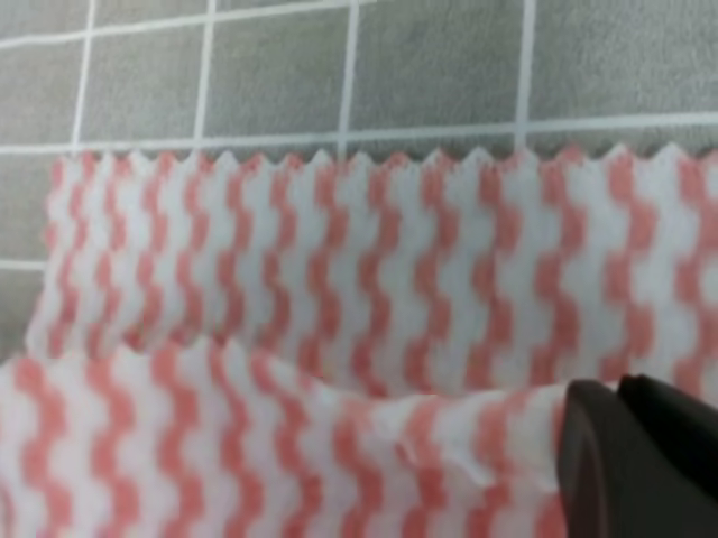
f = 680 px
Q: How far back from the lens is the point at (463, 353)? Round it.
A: 17cm or so.
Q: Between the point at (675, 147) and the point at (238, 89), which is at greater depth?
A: That would be the point at (238, 89).
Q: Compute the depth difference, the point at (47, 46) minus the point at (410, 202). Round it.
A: By about 6cm.
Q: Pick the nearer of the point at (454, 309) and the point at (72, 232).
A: It's the point at (454, 309).
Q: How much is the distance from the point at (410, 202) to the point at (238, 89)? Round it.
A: Straight line: 7cm.
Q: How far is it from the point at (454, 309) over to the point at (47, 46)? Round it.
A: 17cm
